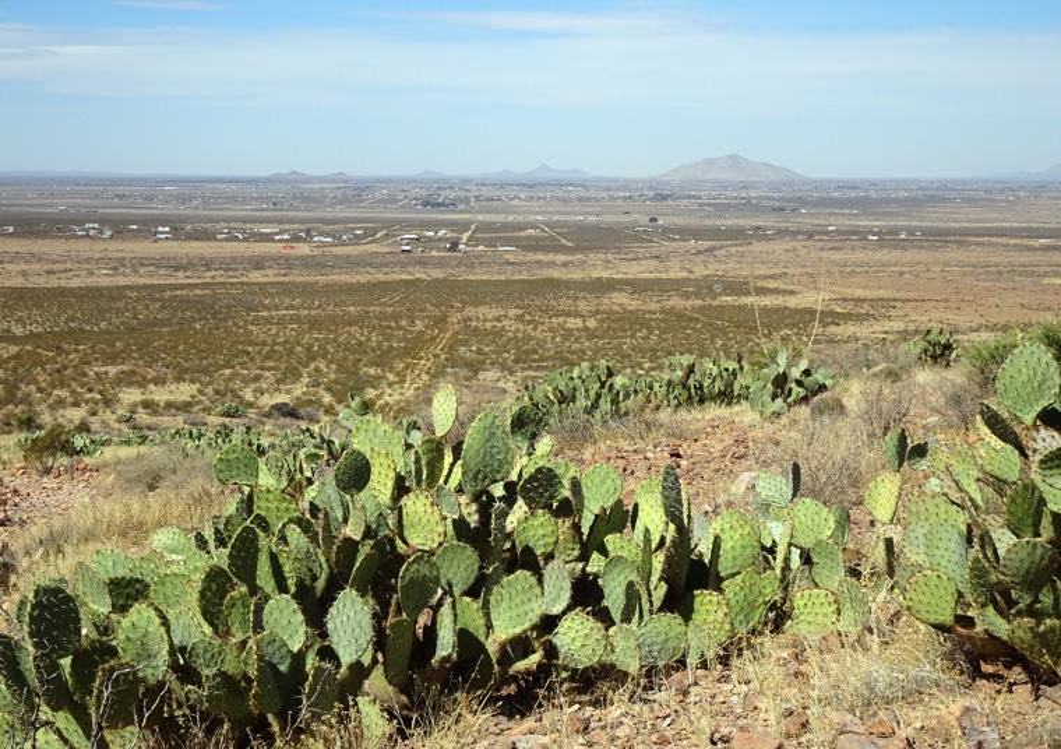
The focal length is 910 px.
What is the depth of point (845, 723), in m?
2.672
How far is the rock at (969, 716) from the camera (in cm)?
260.5
